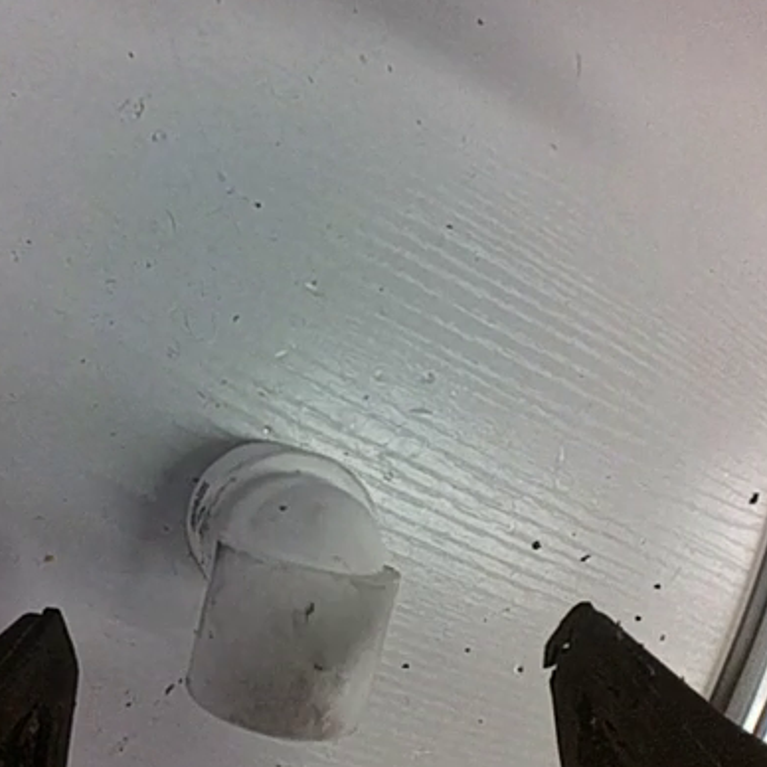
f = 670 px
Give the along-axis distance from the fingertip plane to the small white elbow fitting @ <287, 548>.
1.6 cm
